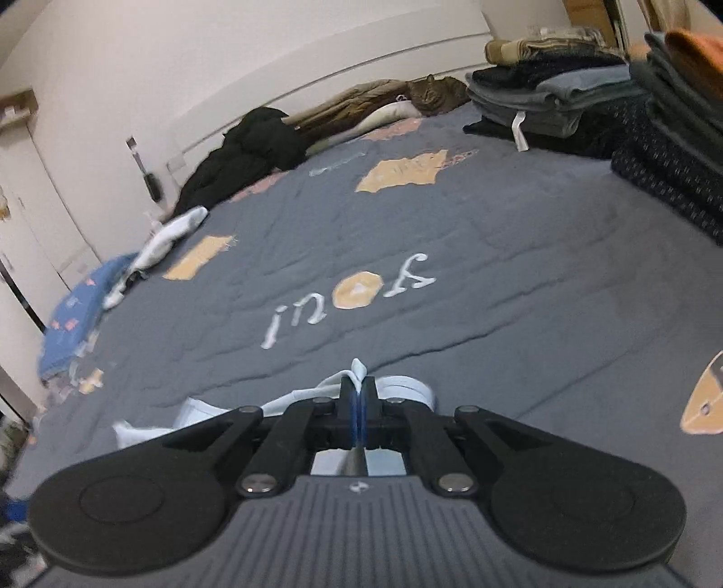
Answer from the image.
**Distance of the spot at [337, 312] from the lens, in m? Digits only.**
0.364

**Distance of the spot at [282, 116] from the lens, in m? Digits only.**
1.291

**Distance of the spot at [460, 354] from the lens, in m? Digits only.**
0.257

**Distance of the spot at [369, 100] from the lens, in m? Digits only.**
1.214

